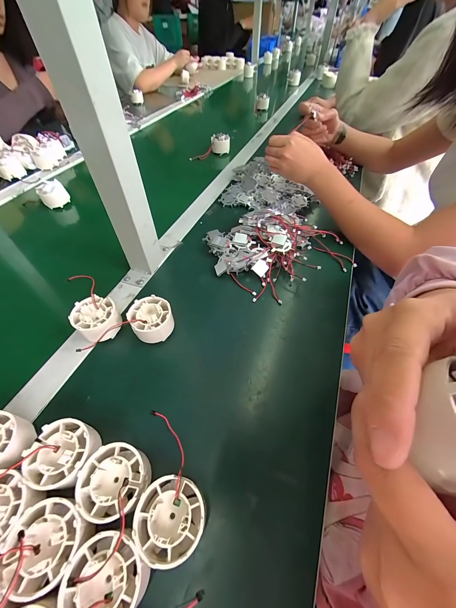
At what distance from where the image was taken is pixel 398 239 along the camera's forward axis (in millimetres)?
392

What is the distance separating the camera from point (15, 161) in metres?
0.609

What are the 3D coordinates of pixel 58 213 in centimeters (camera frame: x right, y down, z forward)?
(-38.1, -20.3, 54.2)

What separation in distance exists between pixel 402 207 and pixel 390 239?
573 millimetres

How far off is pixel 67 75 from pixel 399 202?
0.947 meters

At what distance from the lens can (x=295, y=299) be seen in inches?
14.01

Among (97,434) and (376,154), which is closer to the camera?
(97,434)

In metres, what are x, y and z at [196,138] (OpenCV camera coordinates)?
(-0.211, -1.095, 1.599)

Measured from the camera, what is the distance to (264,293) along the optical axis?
35.9 cm

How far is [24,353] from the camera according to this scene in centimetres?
59.4

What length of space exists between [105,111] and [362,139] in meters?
0.626

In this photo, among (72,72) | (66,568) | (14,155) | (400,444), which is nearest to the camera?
(400,444)

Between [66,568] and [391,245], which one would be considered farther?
[391,245]

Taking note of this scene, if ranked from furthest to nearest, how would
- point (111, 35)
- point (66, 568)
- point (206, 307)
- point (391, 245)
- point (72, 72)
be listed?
point (111, 35) → point (391, 245) → point (206, 307) → point (72, 72) → point (66, 568)

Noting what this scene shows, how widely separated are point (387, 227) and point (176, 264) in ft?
1.163

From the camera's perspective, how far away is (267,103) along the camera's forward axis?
100.4 cm

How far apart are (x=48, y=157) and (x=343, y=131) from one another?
2.483 feet

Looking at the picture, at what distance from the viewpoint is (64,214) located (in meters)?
0.546

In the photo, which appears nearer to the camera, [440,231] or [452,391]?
[452,391]

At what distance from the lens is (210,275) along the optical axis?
38.3 centimetres

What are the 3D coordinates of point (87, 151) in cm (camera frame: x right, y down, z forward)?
(-15.1, -16.4, 25.9)

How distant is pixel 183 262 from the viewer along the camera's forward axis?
404mm

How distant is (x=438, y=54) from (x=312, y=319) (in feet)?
2.463
